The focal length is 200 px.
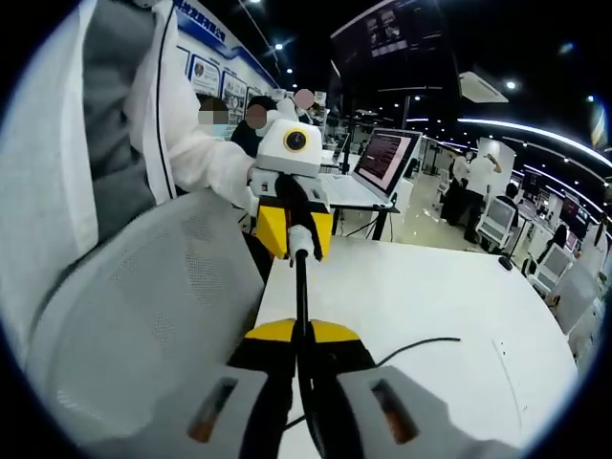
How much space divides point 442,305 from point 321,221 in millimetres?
459

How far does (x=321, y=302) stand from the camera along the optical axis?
407 mm

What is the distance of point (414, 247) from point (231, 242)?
62.8cm

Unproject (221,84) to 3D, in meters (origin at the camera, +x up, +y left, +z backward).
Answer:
(1.863, 1.081, -1.905)

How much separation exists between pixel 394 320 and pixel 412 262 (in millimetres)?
276

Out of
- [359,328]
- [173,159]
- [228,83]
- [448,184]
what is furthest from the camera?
[448,184]

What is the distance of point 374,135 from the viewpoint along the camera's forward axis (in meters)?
0.751

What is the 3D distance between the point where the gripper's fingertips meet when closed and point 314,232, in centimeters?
7.3

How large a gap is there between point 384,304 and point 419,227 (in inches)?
116.28

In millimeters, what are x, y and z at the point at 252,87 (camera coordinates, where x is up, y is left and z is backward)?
(2439, 906, -2718)

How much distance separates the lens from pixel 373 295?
1.441 feet

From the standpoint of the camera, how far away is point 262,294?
422 mm

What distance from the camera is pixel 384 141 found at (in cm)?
66.2

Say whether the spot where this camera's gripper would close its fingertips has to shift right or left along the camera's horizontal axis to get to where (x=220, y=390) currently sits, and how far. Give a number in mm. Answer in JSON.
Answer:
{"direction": "left", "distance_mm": 31}

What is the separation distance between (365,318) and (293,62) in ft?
14.253

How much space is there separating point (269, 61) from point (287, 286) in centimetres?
402.0

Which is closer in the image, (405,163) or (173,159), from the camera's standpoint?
(173,159)

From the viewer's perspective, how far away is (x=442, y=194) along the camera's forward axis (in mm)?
3414

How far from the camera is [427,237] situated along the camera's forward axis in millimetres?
2586

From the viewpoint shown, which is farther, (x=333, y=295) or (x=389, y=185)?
(x=389, y=185)

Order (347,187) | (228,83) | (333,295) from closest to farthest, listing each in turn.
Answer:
1. (333,295)
2. (347,187)
3. (228,83)

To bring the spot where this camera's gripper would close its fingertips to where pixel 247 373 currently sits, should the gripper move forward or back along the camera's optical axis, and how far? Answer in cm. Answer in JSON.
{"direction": "back", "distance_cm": 7.1}

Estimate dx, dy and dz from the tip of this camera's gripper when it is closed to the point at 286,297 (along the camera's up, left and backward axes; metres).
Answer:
(-0.081, 0.046, -0.284)

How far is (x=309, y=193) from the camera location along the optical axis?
0.212 m

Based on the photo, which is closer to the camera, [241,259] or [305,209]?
[305,209]

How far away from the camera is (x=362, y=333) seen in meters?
0.341

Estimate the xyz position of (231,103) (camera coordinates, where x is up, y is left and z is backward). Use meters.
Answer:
(1.775, 1.038, -2.278)
